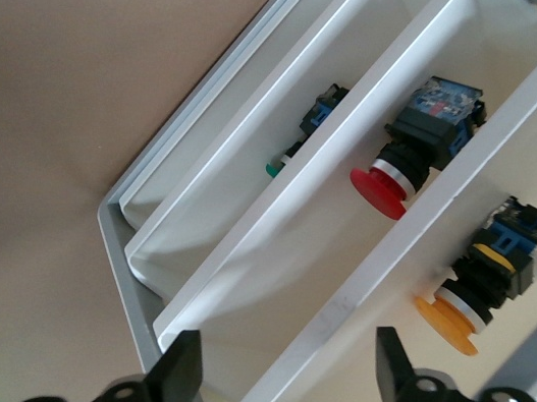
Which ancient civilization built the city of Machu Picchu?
The Inca civilization built Machu Picchu.
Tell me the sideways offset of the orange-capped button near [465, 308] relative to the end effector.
Roughly 85 millimeters to the right.
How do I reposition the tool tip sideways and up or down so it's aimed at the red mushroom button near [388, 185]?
49 millimeters to the right and 64 millimeters up to line up with the red mushroom button near [388, 185].
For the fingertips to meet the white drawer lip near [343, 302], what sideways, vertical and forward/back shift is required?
23 millimeters to the right, 16 millimeters up and 5 millimeters forward in the hand's frame.
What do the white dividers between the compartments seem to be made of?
They seem to be made of smooth plastic.
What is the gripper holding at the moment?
Nothing
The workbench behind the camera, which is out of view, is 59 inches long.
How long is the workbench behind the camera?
59 inches
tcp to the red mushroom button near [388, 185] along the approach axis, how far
Around 49 millimeters forward.
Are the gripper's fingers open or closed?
Open
